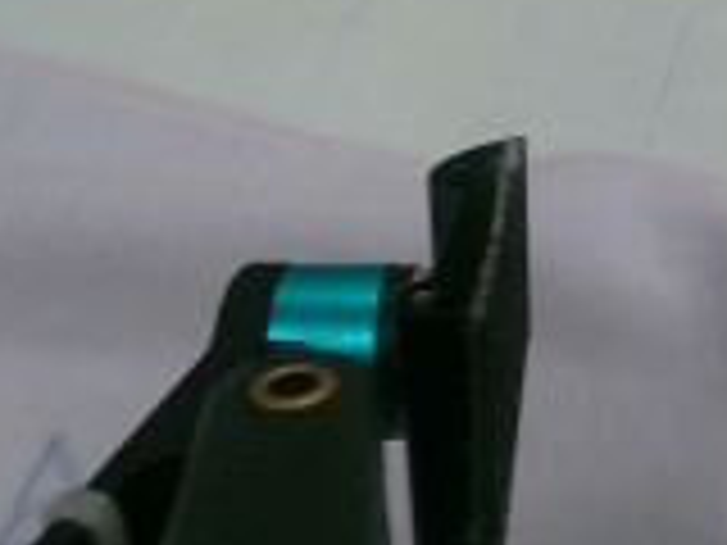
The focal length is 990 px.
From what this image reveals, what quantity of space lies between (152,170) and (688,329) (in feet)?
0.353

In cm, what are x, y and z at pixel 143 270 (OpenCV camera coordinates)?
(-3.8, -0.1, 19.0)

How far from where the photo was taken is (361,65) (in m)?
0.207

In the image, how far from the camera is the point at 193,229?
193 mm

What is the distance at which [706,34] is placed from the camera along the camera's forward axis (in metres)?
0.192

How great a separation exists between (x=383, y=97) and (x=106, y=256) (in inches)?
2.35

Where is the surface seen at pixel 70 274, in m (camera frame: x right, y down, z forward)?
(-0.051, 0.000, 0.193)

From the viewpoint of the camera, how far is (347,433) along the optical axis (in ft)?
0.222

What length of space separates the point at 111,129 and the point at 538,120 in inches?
3.40

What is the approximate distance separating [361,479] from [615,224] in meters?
0.120

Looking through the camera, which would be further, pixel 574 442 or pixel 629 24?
pixel 629 24

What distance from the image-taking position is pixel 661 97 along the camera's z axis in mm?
186

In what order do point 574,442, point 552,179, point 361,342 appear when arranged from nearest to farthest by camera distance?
1. point 361,342
2. point 574,442
3. point 552,179

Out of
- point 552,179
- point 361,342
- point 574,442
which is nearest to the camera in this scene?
point 361,342

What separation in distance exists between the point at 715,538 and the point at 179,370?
0.300ft

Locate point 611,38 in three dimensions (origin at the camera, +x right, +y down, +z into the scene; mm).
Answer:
(51, -49, 197)

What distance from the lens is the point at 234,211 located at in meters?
0.193

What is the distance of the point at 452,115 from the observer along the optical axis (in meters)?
0.195

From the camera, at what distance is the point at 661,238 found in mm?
169

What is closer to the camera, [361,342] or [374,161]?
[361,342]

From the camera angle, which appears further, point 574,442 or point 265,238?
point 265,238

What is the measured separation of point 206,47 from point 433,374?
158mm

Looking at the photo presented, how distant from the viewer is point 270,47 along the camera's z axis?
215 millimetres
